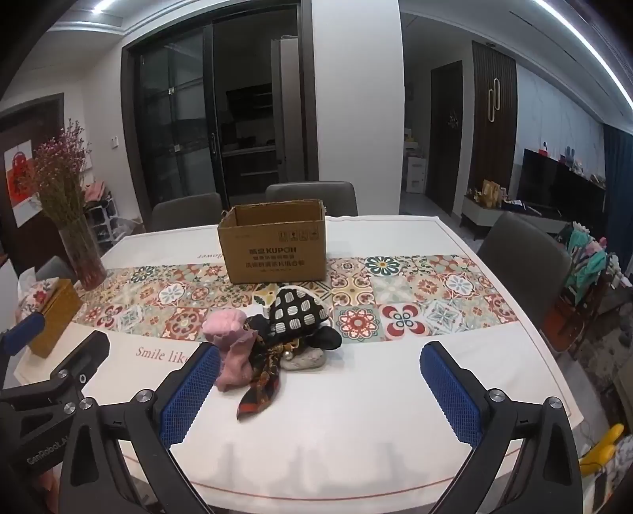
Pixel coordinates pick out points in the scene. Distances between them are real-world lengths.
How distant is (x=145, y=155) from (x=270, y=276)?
1916 mm

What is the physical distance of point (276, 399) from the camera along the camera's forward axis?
33.0 cm

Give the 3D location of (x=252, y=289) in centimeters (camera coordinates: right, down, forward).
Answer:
(-15.8, 4.0, 55.5)

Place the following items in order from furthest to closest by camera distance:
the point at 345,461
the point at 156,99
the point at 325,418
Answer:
the point at 156,99, the point at 325,418, the point at 345,461

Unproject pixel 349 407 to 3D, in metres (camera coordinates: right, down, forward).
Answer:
(0.043, 0.197, 0.315)

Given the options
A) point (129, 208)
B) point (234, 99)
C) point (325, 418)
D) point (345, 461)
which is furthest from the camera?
point (234, 99)

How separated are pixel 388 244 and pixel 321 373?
1.524 ft

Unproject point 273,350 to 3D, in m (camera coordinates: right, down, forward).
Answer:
(-0.074, 0.124, 0.371)

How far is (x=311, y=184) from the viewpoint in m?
0.937

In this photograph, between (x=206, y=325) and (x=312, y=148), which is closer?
(x=206, y=325)

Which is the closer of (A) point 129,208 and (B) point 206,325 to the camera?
(B) point 206,325

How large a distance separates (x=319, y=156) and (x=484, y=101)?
2071 millimetres

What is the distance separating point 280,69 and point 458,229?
2436 millimetres

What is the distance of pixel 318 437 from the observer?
0.279 metres

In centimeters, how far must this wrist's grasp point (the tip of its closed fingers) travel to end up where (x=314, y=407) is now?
24.8

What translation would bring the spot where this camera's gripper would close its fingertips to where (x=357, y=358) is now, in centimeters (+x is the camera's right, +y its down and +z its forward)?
(6.0, 10.8, 25.9)

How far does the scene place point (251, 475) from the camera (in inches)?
8.98

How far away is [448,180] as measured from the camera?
2.769 m

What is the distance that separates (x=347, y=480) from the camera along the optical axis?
22.4cm

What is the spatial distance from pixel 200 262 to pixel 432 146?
145.62 inches

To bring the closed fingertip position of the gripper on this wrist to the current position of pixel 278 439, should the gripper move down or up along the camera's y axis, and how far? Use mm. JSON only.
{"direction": "down", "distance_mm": 193}

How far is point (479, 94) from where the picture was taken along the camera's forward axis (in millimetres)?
1647

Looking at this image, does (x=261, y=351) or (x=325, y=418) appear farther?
(x=261, y=351)

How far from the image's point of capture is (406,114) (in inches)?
129.45

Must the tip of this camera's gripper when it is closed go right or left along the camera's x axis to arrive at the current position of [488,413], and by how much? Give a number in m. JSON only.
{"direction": "right", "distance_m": 0.054}

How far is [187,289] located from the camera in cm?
55.9

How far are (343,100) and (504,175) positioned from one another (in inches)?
87.65
